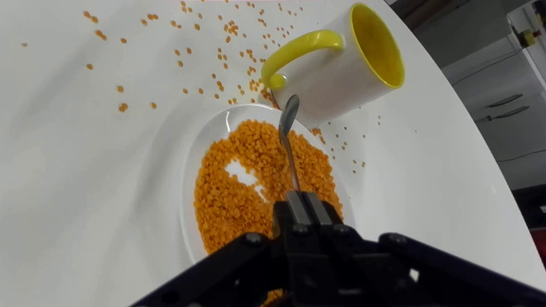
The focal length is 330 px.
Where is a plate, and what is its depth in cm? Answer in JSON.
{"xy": [187, 206], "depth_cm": 21.6}
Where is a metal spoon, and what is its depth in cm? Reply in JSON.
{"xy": [289, 115], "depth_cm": 24.7}
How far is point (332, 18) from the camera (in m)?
0.467
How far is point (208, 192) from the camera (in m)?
0.233
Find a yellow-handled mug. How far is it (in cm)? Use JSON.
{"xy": [330, 84], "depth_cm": 28.4}
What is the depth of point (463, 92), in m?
2.033
